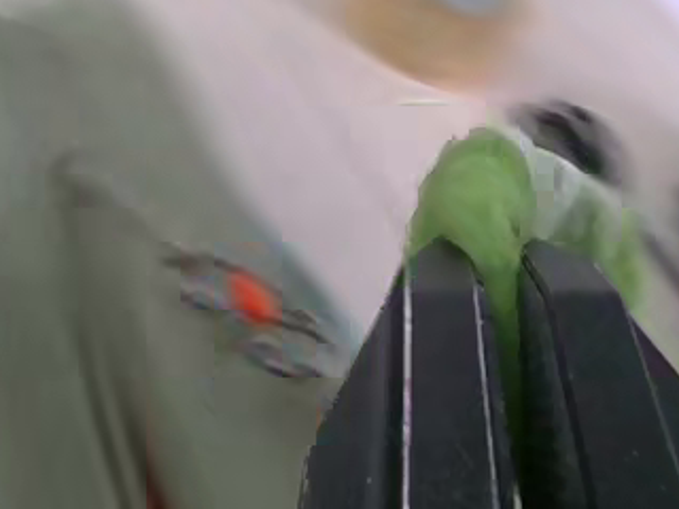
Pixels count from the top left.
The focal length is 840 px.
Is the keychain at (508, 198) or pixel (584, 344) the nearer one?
pixel (584, 344)

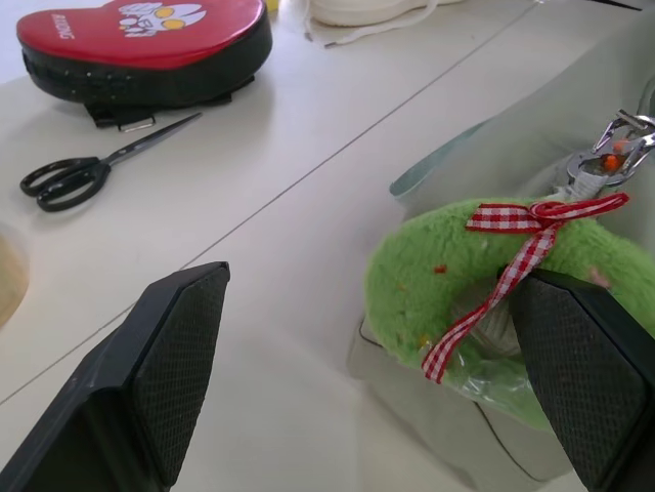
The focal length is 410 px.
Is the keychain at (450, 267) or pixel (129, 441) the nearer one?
pixel (129, 441)

